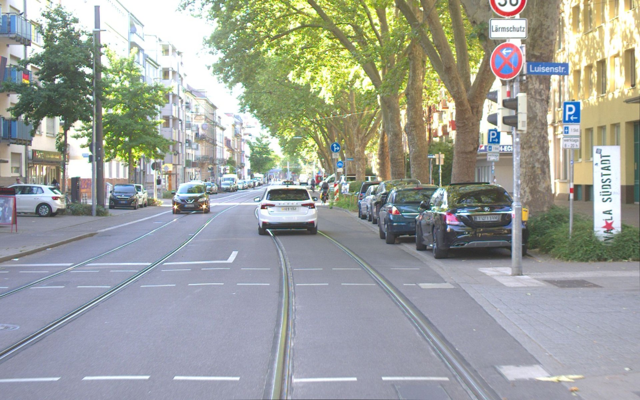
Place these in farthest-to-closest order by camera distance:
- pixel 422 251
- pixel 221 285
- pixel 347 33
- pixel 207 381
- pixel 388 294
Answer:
pixel 347 33 → pixel 422 251 → pixel 221 285 → pixel 388 294 → pixel 207 381

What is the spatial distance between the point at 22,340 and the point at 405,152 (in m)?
50.6

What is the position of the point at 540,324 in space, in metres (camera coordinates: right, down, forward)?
(2.38, 1.36, 12.21)

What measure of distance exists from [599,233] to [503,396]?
1348 cm

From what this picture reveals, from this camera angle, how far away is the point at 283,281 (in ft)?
57.9

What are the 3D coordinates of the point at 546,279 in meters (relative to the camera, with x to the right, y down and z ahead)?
(3.58, 1.29, 17.84)

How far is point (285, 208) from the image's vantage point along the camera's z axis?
32097 mm

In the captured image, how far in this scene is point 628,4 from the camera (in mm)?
57248

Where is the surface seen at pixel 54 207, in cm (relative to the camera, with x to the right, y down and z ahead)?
(-1168, 53, 5058)

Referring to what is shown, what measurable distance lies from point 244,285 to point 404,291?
7.92 feet

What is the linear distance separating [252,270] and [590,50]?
1874 inches

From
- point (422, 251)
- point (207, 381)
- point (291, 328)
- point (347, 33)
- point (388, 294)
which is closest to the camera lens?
point (207, 381)

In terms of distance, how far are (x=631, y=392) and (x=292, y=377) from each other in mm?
2703

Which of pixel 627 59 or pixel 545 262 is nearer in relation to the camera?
pixel 545 262

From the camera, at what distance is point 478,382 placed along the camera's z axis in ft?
28.8

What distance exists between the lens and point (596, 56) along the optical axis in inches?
2438

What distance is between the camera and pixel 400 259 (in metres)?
22.5

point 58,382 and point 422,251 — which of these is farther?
point 422,251

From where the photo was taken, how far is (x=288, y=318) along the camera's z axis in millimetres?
12898

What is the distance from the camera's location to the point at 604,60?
6036cm

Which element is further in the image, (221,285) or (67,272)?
(67,272)

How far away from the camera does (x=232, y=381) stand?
8853 millimetres

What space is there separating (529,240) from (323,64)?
46796mm
